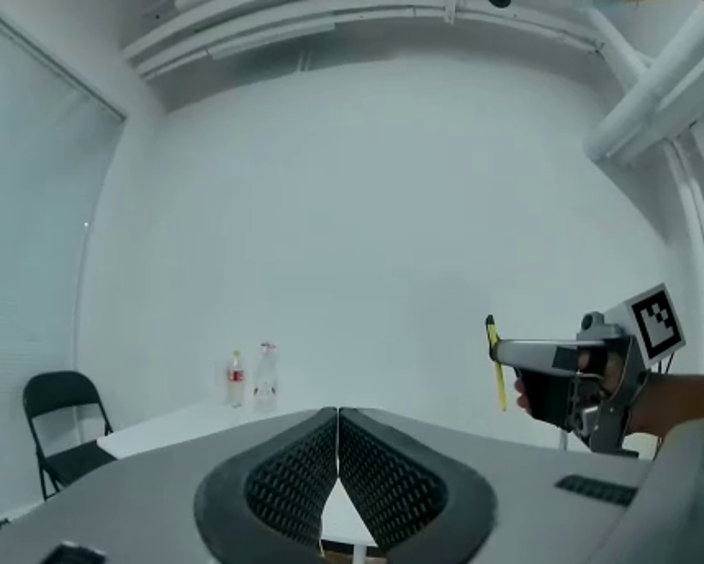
The range from the camera to the spot at (388, 397) is 932 millimetres.
The range from the camera to the spot at (144, 354) is 1097 millimetres.
The range from the camera to the spot at (431, 112) is 1138 millimetres.
The range from the camera to the spot at (189, 294) is 1121 millimetres.
The range from the camera to the spot at (192, 117) is 1385 millimetres.
